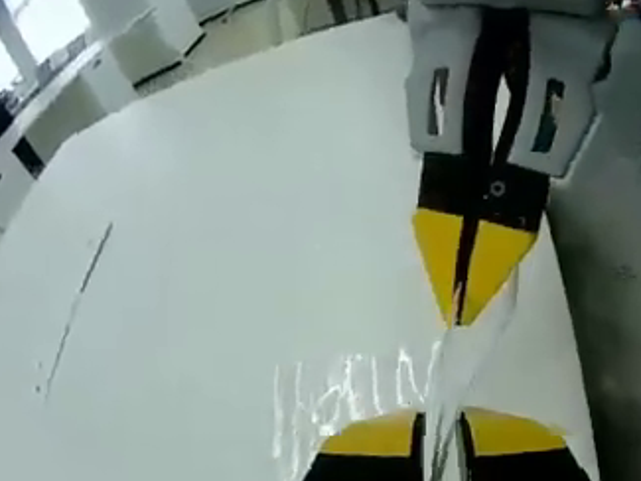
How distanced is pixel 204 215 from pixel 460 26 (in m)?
0.410

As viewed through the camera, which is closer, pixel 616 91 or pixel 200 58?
pixel 616 91

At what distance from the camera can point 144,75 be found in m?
3.799

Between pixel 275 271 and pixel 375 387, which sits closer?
pixel 375 387

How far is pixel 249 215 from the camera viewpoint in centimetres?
46.2

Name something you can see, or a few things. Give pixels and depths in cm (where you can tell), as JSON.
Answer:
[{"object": "white table", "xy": [188, 314], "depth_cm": 40.6}, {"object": "clear plastic zip bag", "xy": [365, 403]}]

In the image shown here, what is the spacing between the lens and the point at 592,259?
25.6cm

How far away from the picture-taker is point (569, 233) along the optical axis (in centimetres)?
28.2

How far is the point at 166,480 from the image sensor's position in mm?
299

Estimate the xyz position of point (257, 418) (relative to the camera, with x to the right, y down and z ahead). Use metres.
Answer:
(-0.055, 0.136, 0.303)

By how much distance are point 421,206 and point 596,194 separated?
17.2 centimetres

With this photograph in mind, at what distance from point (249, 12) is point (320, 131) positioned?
14.366 feet

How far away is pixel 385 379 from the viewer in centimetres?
28.1

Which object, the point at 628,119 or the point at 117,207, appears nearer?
the point at 628,119

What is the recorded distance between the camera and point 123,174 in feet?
2.308

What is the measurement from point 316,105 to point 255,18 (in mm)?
3928

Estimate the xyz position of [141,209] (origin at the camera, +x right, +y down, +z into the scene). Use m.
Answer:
(-0.271, -0.040, 0.583)

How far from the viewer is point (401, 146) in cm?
43.1
